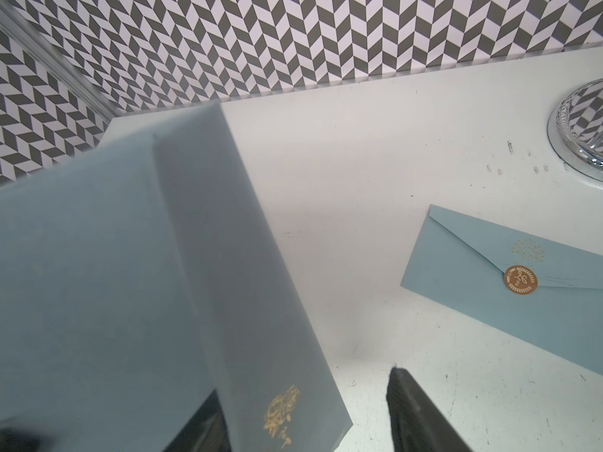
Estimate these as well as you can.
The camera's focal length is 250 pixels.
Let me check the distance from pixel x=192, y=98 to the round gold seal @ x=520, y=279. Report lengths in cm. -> approx 63.4 centimetres
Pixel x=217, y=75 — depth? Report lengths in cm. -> Somewhere near 50.1 centimetres.
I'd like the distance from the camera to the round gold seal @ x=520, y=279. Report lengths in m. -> Looks like 0.264 metres.
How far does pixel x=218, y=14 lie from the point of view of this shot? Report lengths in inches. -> The camera is 16.3 inches from pixel x=218, y=14.
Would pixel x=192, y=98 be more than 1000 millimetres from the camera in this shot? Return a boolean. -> False
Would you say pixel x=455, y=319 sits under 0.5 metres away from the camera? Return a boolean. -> True
